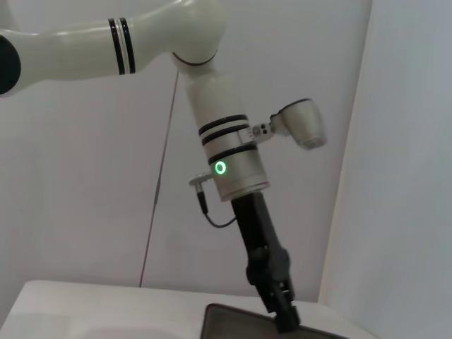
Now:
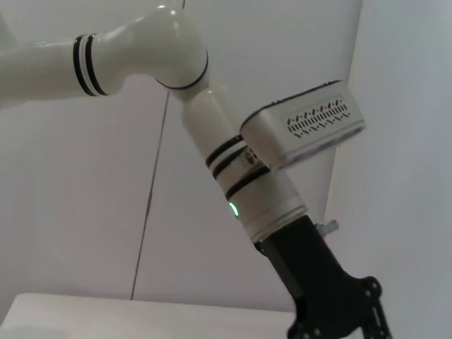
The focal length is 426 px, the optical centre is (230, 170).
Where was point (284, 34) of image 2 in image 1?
[294, 21]
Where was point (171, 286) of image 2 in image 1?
[179, 274]
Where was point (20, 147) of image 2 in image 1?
[29, 135]
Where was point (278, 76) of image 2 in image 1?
[288, 63]
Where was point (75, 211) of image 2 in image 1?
[84, 199]
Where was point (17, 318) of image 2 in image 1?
[25, 304]
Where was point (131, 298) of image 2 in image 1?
[140, 285]
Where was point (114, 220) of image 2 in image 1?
[122, 208]
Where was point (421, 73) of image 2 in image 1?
[436, 60]
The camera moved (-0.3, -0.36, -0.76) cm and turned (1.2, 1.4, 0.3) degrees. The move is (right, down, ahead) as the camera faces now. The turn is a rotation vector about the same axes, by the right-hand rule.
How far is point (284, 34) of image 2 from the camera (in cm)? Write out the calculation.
Same point in image 1: (294, 21)
Lens distortion: small
Corrected for the turn = (294, 21) rotated by (-1.2, -1.4, -0.3) degrees = (282, 31)
Shift in y = 31 - 34 = -3 px, too small to triangulate
Estimated depth ≈ 83.4 cm
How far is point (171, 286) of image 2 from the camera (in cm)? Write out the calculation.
Same point in image 1: (179, 274)
Lens distortion: small
Corrected for the turn = (179, 274) rotated by (-1.2, -1.4, -0.3) degrees = (169, 284)
Shift in x = 169 - 171 = -2 px, too small to triangulate
Estimated depth ≈ 78.1 cm
